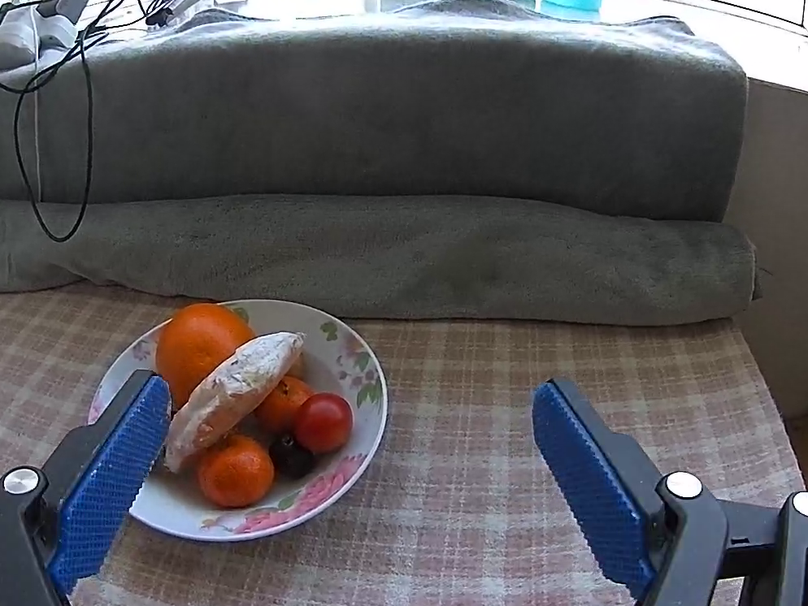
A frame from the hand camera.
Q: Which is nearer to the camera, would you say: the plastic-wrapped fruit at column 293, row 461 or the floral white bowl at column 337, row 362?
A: The plastic-wrapped fruit
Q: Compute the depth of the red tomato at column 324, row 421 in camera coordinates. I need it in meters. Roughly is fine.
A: Around 0.25 m
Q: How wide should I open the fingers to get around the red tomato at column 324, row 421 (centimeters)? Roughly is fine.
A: Around 3 cm
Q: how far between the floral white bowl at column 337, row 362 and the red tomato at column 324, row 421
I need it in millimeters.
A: Around 63 mm
